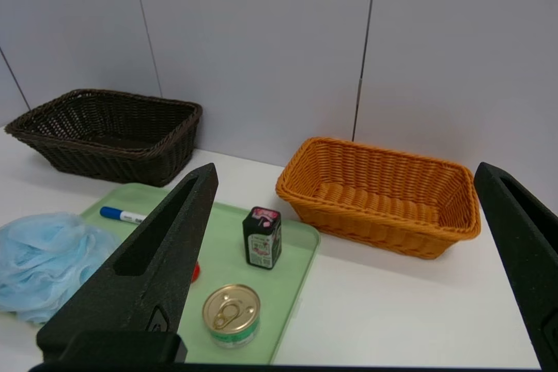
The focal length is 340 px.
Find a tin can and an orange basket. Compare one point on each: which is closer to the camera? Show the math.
Tin can: pixel (231, 308), depth ≈ 38.6 cm
Orange basket: pixel (389, 199), depth ≈ 61.2 cm
Comparison: 38.6 < 61.2
Answer: tin can
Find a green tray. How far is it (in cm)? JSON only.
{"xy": [277, 283], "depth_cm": 45.9}
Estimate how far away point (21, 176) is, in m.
0.620
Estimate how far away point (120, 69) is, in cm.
67.7
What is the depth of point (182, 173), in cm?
65.9
